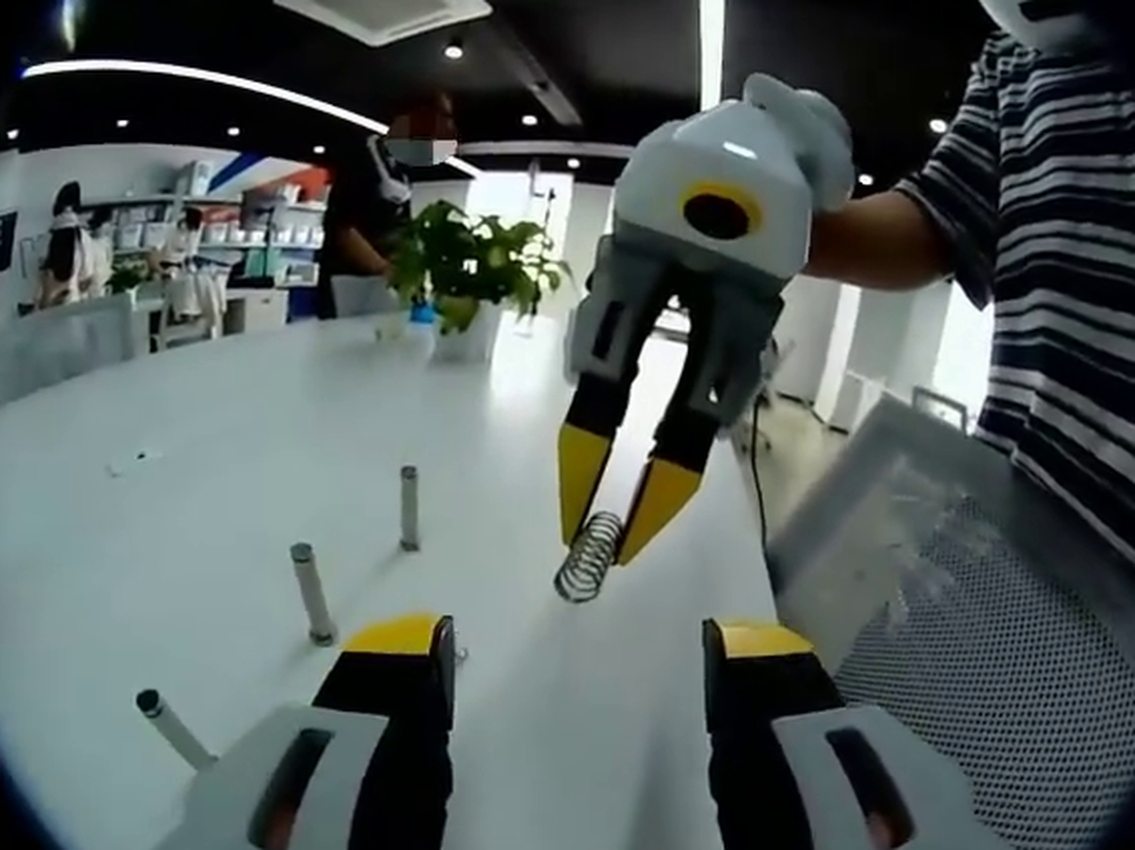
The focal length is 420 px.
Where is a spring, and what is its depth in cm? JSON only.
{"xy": [580, 578], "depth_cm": 15.2}
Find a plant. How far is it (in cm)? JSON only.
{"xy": [470, 261], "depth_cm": 74.1}
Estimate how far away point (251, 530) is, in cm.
24.6
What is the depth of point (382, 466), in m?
0.380
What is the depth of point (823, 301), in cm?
390.6
